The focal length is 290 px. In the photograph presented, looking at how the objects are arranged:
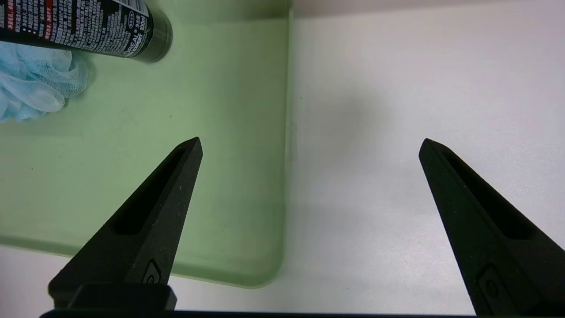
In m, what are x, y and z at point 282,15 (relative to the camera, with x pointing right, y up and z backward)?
(-0.002, 0.123, -0.239)

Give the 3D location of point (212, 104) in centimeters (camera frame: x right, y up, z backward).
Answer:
(-6.5, 5.2, -25.7)

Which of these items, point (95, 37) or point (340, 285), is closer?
point (95, 37)

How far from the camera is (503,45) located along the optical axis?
0.677ft

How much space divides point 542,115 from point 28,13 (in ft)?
1.099

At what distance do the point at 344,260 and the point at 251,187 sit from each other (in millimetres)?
100

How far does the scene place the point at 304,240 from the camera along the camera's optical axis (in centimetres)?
24.5

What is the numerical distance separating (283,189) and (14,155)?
1.003 feet

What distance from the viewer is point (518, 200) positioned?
0.680 ft

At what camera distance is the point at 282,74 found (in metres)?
0.241

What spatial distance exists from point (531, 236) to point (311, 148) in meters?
0.171

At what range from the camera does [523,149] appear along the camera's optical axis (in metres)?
0.205

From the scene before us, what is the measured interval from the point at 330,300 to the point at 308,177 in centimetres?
10.6

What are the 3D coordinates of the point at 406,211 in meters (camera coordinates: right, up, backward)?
(0.096, -0.038, -0.225)

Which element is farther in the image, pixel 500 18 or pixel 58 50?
pixel 58 50

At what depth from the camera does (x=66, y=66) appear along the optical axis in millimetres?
248

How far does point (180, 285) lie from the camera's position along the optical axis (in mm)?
276

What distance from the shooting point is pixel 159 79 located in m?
0.267

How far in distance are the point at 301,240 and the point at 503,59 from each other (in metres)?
0.206

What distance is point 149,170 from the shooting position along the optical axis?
10.84 inches
